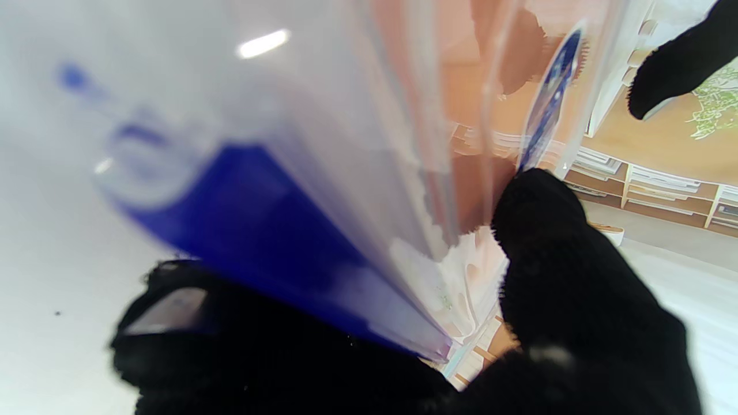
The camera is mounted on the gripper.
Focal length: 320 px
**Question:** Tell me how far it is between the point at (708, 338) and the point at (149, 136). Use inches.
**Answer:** 25.1 in

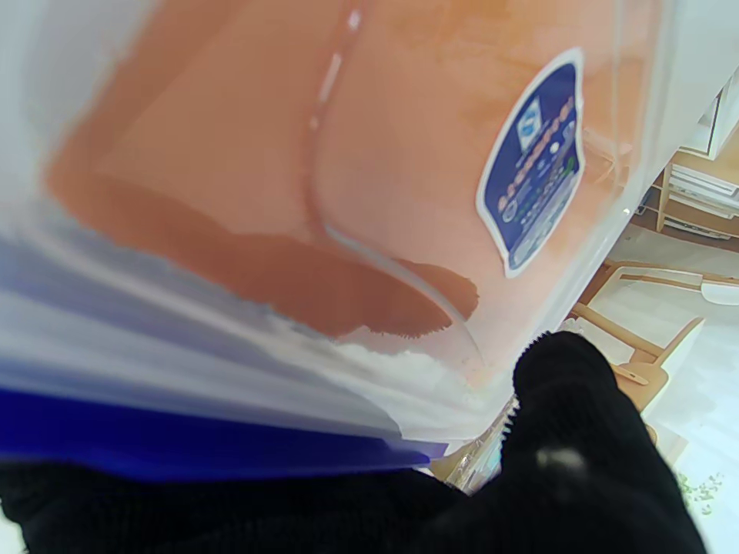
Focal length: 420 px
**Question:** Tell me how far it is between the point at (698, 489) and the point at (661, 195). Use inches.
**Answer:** 17.3 in

